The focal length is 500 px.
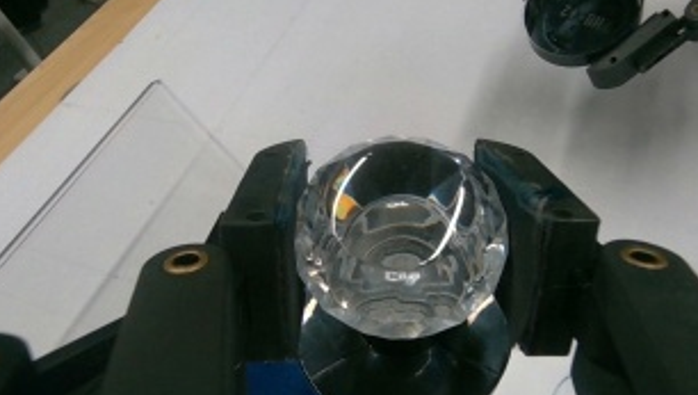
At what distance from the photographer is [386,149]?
0.11m

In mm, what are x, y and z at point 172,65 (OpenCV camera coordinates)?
(-142, -107, 405)

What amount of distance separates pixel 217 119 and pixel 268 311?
291 mm

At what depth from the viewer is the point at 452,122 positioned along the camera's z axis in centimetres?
31.3

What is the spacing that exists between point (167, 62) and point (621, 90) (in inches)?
13.28

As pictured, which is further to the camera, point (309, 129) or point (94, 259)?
point (309, 129)

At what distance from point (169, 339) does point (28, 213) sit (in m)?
0.33

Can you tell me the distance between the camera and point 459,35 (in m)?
0.37

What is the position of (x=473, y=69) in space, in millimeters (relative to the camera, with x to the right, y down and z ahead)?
(86, -88, 341)

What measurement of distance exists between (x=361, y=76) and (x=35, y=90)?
0.991 ft

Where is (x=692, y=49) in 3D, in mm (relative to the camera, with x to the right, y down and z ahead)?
(225, -97, 317)

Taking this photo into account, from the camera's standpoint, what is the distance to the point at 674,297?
6.6 centimetres

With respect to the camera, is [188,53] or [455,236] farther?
[188,53]

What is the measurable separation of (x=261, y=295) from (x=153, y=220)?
172 mm

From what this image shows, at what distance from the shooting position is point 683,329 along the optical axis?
6.0 cm

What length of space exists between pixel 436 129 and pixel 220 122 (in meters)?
0.15

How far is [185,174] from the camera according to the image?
0.822 ft

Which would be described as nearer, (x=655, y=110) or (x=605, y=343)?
(x=605, y=343)

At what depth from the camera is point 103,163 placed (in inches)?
8.50

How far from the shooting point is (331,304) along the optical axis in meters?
0.09

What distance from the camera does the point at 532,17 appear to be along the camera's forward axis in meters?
0.24

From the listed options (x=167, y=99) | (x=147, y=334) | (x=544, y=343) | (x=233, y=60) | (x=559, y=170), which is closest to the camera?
(x=147, y=334)

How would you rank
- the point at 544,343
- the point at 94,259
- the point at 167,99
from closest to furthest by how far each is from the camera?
the point at 544,343 → the point at 94,259 → the point at 167,99
